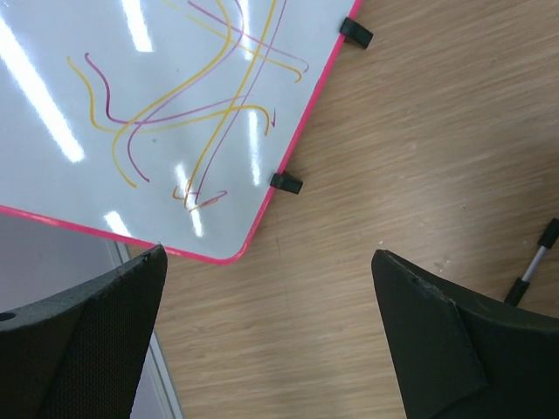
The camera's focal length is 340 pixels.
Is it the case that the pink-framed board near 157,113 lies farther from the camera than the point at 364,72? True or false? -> False.
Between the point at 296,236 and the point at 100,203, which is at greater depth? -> The point at 296,236 is further.
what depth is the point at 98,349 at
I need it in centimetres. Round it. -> Its depth is about 9 cm.
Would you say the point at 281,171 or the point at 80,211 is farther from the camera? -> The point at 281,171 is further.
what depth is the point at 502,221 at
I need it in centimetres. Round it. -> Around 31 cm.
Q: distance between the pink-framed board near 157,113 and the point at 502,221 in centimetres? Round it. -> That's roughly 31 cm.
